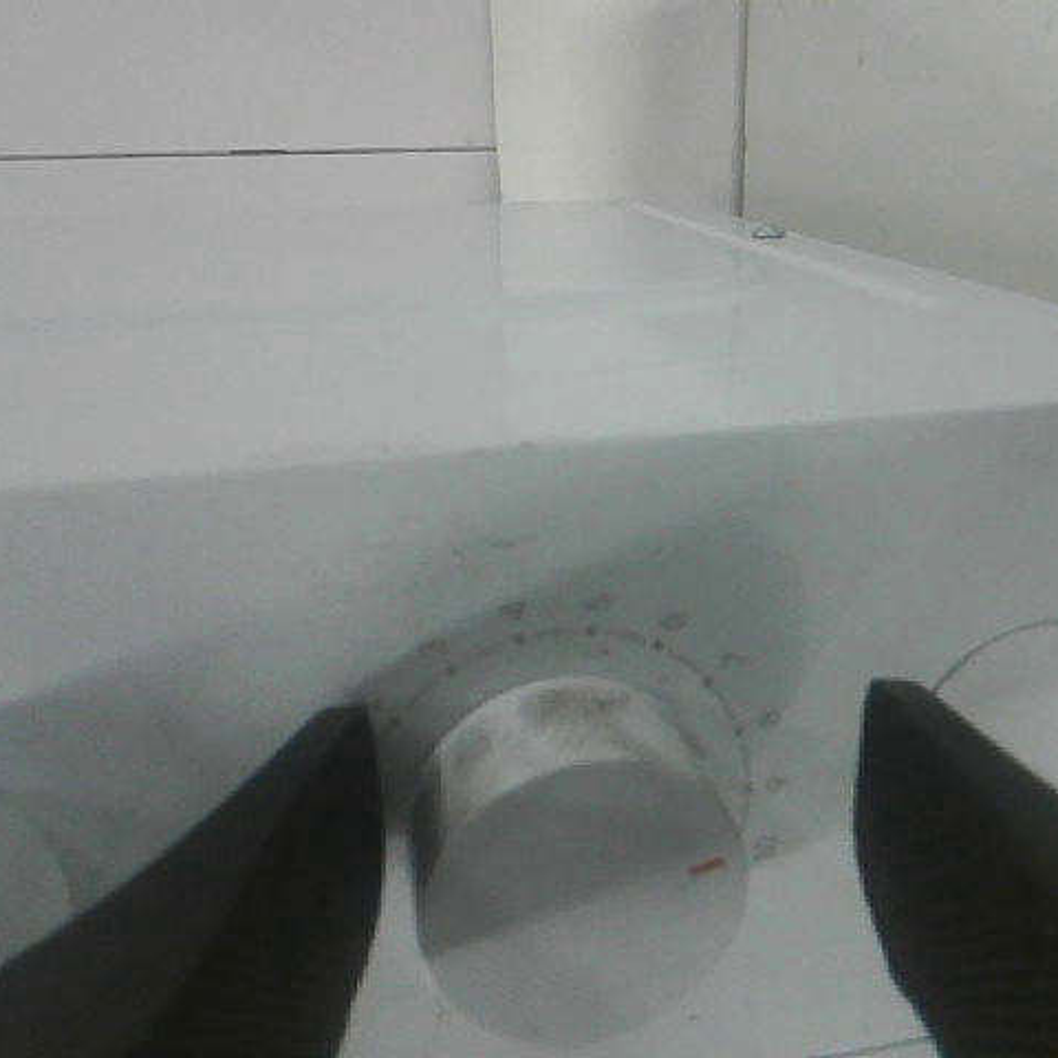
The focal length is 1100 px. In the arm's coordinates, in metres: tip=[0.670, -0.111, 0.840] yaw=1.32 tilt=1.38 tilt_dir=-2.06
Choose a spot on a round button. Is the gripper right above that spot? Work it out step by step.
Round button: at (1043, 706)
Spot straight below the gripper: (593, 774)
Offset right in the image ≈ -0.005 m (measured in the arm's xy plane; from this camera angle, the point appears right of the landing spot)
Offset up in the image ≈ 0.003 m
Image right, in the arm's axes = (cos(yaw), sin(yaw)) = (cos(1.32), sin(1.32)) = (0.248, 0.969)
Image up, in the arm's axes = (-sin(yaw), cos(yaw)) = (-0.969, 0.248)
Move = offset right · image right + offset up · image up = -0.005 · (0.248, 0.969) + 0.003 · (-0.969, 0.248) = (-0.004, -0.004) m
New position = tip + move = (0.670, -0.111) + (-0.004, -0.004) = (0.666, -0.115) m
Length of the move = √((-0.004)² + (-0.004)²) = 0.006 m
Lined up (within 0.02 m)? 0.006 < 0.02, so yes
